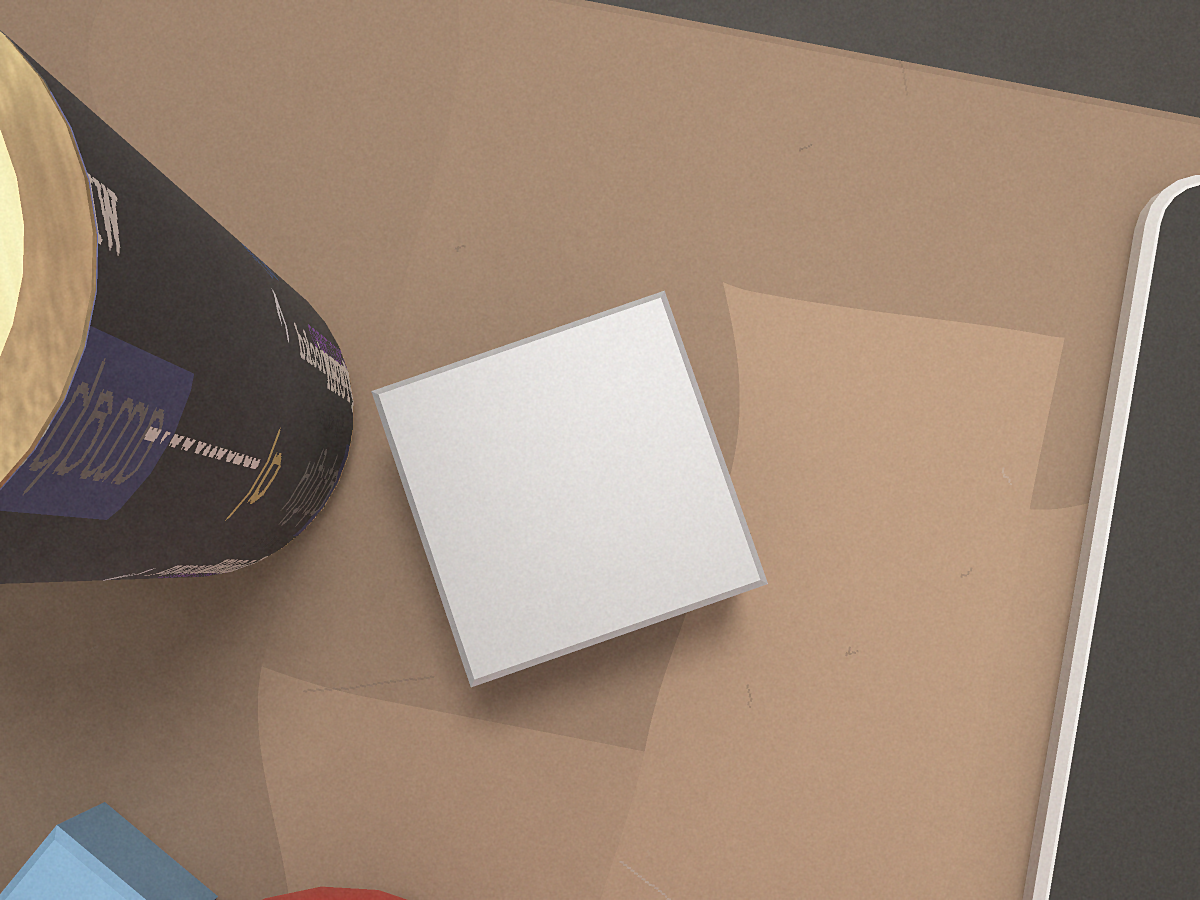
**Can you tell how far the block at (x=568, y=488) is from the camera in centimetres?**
20.5 centimetres

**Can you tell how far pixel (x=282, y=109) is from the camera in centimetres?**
25.4 centimetres

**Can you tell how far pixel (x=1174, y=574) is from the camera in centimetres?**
23.9 centimetres

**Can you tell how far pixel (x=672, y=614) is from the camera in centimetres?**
20.5 centimetres

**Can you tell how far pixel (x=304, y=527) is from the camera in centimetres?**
24.2 centimetres

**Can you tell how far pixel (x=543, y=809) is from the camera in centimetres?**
24.5 centimetres

